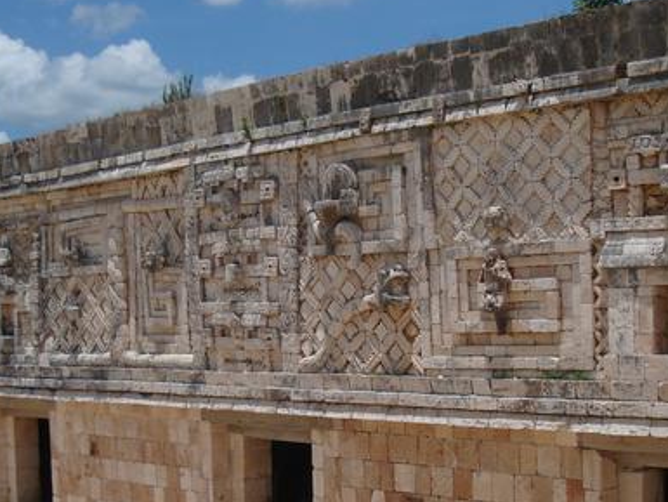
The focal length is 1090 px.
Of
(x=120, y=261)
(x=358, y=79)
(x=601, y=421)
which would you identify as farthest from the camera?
(x=120, y=261)

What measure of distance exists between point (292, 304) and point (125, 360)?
2268mm

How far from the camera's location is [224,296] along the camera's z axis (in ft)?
29.5

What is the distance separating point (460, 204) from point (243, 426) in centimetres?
278

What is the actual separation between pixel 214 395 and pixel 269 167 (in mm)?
1925

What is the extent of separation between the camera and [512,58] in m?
7.06

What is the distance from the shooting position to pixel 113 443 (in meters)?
9.96

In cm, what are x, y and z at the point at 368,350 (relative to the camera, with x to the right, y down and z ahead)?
(25, 72, 781)

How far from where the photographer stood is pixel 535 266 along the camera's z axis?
690 centimetres

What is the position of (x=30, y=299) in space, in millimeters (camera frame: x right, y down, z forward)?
(-3132, 502, 11145)

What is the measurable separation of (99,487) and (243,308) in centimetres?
266

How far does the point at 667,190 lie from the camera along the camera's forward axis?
20.8ft

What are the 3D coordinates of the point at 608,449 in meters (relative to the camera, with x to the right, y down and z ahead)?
(1.63, 1.17, 6.40)

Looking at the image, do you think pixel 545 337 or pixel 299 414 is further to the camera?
pixel 299 414

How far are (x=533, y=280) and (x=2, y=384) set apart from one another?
660 cm

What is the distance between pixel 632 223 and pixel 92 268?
5.66m

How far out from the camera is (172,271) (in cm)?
952

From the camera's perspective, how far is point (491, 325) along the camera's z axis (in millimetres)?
7056

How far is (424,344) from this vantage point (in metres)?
7.43

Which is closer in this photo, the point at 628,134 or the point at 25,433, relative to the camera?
the point at 628,134

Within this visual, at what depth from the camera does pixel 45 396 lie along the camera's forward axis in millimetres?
10772

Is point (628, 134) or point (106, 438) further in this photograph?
point (106, 438)

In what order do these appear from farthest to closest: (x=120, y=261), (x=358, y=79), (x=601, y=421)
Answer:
(x=120, y=261), (x=358, y=79), (x=601, y=421)
